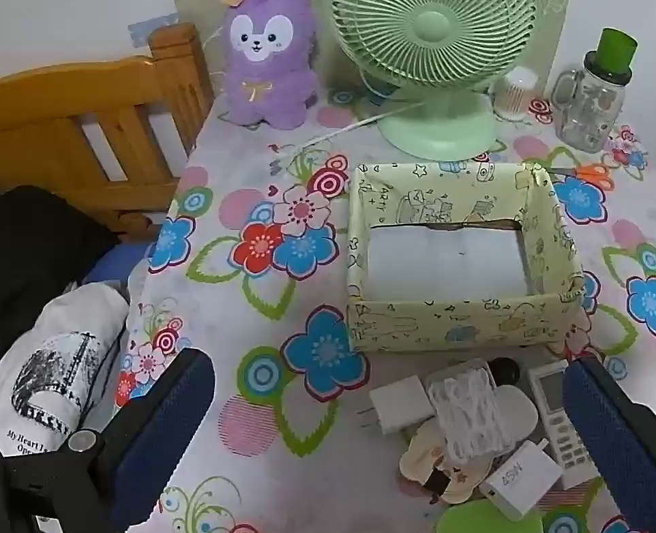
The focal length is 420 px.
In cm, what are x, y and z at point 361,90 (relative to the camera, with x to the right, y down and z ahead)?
(4.8, -27.8, 62.4)

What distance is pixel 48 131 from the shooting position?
674 mm

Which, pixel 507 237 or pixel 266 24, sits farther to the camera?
pixel 266 24

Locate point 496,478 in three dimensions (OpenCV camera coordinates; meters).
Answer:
(0.129, 0.174, 0.286)

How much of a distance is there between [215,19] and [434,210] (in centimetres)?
43.9

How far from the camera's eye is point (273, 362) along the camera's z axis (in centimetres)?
39.6

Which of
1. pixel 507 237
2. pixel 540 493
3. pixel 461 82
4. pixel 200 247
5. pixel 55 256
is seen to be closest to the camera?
pixel 540 493

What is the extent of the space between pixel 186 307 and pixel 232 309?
0.054 metres

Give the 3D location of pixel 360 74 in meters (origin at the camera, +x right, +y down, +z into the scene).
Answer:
(0.045, -0.301, 0.609)

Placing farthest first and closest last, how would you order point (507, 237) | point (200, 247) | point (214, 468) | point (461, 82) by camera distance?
point (200, 247) → point (507, 237) → point (461, 82) → point (214, 468)

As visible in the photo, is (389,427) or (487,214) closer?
(389,427)

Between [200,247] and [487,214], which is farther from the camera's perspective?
[200,247]

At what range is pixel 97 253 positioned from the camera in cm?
84.7

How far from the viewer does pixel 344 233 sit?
1.549 feet

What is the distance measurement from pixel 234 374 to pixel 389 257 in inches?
7.87

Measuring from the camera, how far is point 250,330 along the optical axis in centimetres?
41.5

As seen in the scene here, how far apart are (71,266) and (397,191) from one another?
0.716 m

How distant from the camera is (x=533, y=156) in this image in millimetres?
521

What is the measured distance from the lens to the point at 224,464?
34.4cm

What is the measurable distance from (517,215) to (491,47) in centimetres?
18.4

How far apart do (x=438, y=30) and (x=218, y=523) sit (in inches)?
19.28

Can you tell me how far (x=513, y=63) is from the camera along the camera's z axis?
0.376 meters

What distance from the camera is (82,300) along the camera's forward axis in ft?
2.062
